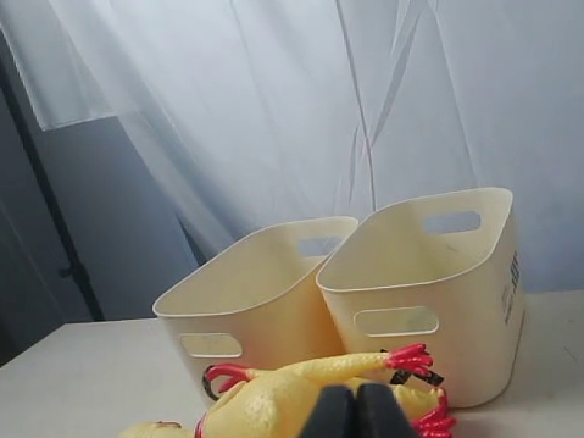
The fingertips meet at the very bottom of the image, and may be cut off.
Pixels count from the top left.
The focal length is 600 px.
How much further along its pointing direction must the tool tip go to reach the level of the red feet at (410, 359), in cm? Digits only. 30
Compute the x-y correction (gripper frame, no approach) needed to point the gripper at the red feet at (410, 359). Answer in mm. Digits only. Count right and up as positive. +44, -151
